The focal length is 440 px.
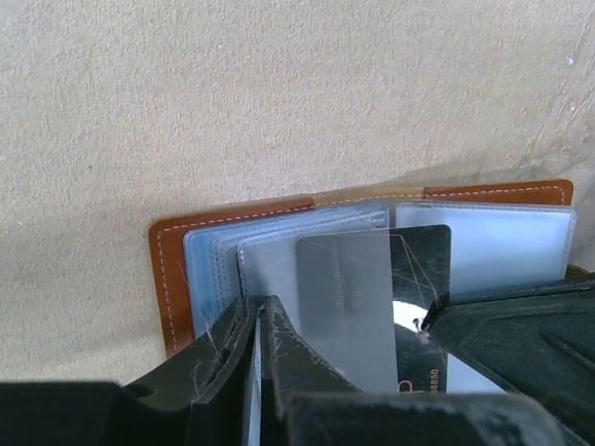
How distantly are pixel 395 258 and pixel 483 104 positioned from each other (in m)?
0.070

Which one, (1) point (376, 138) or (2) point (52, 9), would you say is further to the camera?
(1) point (376, 138)

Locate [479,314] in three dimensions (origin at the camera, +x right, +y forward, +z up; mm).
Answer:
(61, 151, -31)

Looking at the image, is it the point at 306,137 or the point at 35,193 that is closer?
the point at 35,193

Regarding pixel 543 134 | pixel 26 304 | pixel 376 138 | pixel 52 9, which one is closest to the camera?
pixel 52 9

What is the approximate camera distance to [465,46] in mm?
162

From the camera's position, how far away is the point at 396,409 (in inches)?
1.25

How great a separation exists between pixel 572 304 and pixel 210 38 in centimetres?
13.9

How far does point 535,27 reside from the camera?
0.559ft

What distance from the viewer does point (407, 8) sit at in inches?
5.91

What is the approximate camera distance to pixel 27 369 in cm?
14.2

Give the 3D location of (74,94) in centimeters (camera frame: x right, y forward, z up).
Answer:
(-6.3, 12.3, 3.7)

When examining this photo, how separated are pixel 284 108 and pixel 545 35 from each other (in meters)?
0.109

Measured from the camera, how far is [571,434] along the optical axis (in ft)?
0.474

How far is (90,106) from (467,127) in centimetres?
13.4

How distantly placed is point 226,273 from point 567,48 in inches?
6.29

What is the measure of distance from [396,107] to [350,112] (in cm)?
1.8

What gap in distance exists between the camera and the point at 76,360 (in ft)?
0.483

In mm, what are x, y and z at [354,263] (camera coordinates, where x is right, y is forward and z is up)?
(20, 157, -14)

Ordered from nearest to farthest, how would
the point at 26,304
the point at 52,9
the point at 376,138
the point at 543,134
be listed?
the point at 52,9, the point at 26,304, the point at 376,138, the point at 543,134

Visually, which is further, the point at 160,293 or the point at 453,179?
the point at 453,179

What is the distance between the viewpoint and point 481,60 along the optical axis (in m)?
0.166

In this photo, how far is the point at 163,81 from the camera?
0.130m
